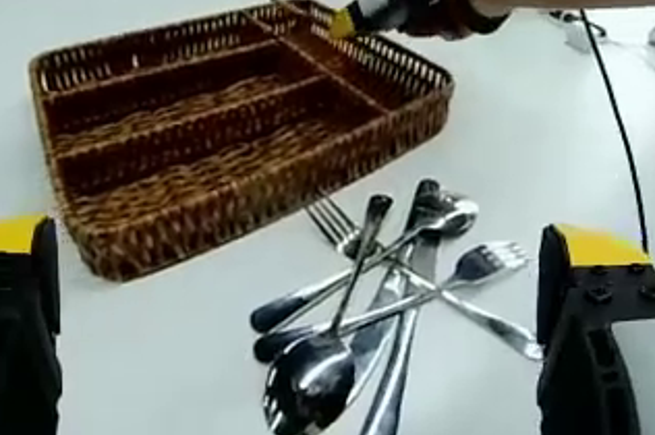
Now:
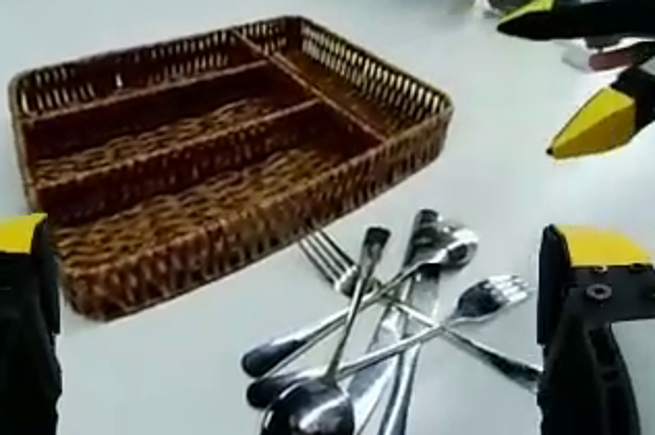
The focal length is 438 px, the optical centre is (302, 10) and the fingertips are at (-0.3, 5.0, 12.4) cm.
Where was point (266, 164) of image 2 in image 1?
[275, 136]
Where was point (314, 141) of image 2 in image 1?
[321, 115]
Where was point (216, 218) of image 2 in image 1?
[228, 183]
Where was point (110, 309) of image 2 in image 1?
[127, 270]
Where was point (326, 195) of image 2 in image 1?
[331, 164]
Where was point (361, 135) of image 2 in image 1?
[366, 108]
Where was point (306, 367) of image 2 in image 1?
[311, 324]
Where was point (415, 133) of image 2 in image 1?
[417, 107]
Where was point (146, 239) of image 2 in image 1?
[162, 204]
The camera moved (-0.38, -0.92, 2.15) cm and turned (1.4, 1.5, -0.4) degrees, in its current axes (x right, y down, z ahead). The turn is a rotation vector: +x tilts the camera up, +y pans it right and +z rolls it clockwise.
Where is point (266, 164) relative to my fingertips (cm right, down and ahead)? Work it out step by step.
Same point in image 1: (275, 136)
Lens distortion: too large to triangulate
Depth ≈ 35.1 cm
Right of the camera ≈ -3.1 cm
Down from the camera ≈ 13.0 cm
From the fingertips = (right, down, depth) - fingertips = (-3.1, 13.0, 35.1) - (-0.3, 5.0, 12.4) = (-2.8, 8.0, 22.7) cm
Would the fingertips close on that exact spot? no
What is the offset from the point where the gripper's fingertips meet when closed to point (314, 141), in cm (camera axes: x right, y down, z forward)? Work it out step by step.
Same point in image 1: (321, 115)
Lens distortion: too large to triangulate
Depth ≈ 38.2 cm
Right of the camera ≈ 1.0 cm
Down from the camera ≈ 11.9 cm
From the fingertips = (right, down, depth) - fingertips = (1.0, 11.9, 38.2) - (-0.3, 5.0, 12.4) = (1.3, 6.9, 25.8) cm
Would the fingertips close on that exact spot? no
